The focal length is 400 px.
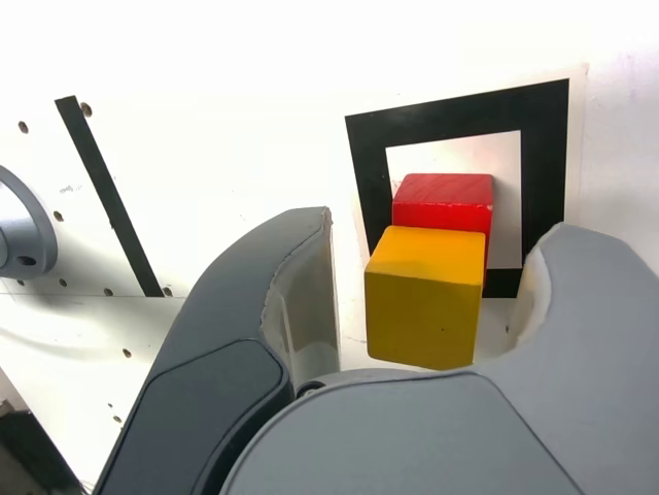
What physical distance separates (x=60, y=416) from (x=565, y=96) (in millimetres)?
579

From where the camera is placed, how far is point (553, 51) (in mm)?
160

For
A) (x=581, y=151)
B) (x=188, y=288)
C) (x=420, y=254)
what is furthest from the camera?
(x=188, y=288)

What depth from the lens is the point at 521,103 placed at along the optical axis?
0.172 meters

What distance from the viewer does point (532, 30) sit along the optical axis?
6.25 inches

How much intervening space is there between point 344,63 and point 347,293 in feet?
0.426

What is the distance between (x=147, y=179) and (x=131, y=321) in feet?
0.457

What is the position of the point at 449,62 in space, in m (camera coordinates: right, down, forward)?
(0.053, -0.081, 0.174)

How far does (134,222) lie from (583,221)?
0.273m

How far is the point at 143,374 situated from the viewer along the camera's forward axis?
36.9 cm

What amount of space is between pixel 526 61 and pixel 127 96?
214 millimetres

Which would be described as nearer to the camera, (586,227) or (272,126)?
(586,227)

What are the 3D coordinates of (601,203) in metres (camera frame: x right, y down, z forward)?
(0.124, -0.020, 0.179)

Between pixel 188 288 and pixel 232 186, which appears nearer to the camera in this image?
pixel 232 186

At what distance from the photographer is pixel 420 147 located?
7.65 inches

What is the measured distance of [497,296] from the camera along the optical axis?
21.6cm

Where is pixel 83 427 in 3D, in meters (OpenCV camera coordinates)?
(-0.284, 0.210, 0.466)

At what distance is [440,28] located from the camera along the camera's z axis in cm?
16.9

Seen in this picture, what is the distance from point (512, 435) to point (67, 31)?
0.952ft

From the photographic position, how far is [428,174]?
7.74 inches

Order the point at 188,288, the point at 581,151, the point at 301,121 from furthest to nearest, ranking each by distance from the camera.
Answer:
1. the point at 188,288
2. the point at 301,121
3. the point at 581,151

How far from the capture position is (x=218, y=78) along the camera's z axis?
0.213 meters
